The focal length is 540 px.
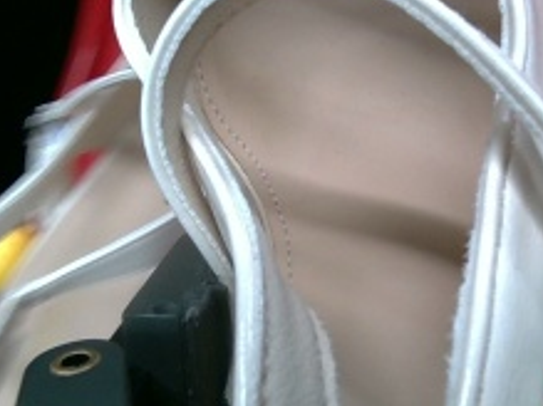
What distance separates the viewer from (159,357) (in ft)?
0.239

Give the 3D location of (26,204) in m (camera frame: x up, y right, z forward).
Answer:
(-0.001, -0.071, 0.168)

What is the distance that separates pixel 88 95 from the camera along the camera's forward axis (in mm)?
168

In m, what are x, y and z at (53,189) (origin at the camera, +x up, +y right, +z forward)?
(0.004, -0.066, 0.176)

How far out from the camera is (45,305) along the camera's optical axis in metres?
0.157

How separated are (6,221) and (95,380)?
0.365 ft

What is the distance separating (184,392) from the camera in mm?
73

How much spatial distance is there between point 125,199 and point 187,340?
0.391 feet

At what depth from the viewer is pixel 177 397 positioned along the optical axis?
73 mm

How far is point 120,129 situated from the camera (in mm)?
185

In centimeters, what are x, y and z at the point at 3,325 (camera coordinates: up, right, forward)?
(-3.3, -7.1, 15.3)

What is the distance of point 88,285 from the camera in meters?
0.156

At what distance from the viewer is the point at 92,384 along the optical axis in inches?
2.64

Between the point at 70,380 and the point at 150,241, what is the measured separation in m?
0.081

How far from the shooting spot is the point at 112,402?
64mm
